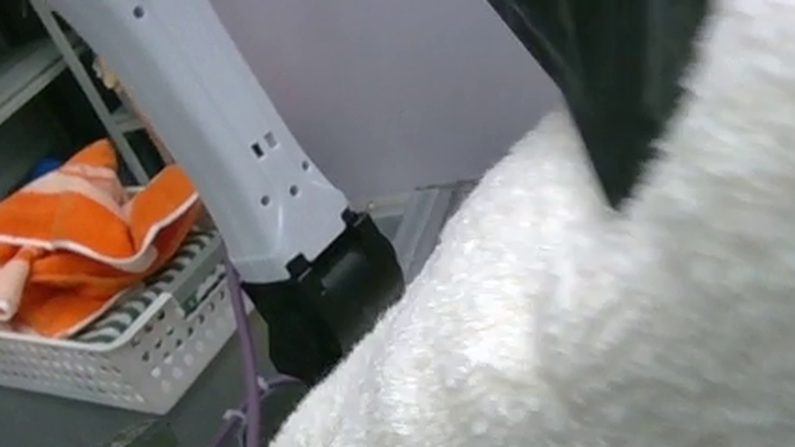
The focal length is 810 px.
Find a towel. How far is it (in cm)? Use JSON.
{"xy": [72, 242], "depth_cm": 66.0}
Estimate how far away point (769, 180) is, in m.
0.067
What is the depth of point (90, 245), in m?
0.656
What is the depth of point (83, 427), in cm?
66.4
